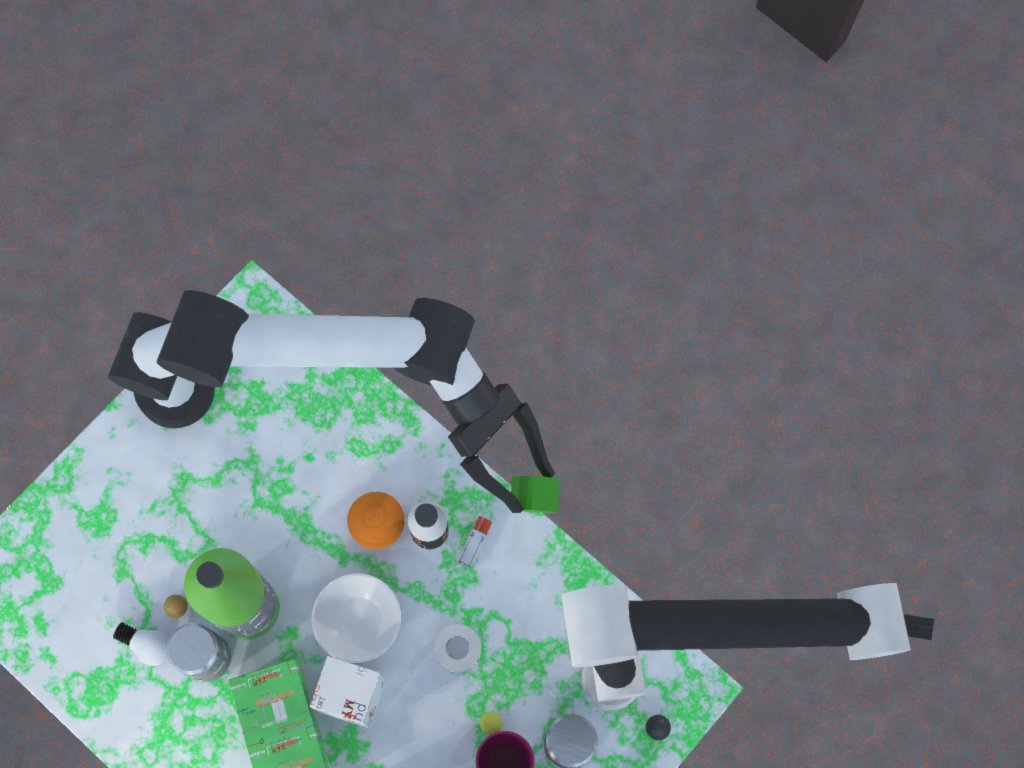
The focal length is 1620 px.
Input: Distance from the bottle at x=428, y=525 to the can at x=198, y=652?
Output: 0.34 m
Input: the depth at the bowl at x=356, y=618?
Output: 2.21 m
Input: What is the depth value of the can at x=198, y=652?
Output: 2.08 m
Input: Estimate the camera's range to the spot at x=318, y=761.
Output: 2.10 m
Input: Would you say the bottle at x=428, y=525 lies more than 1 m from where the camera is?
Output: Yes
Input: I want to know how far the spot at x=336, y=651 is from the camera.
Output: 2.18 m
Input: Measured from the camera, is the spot at x=452, y=354 farther than the spot at x=797, y=592?
Output: No
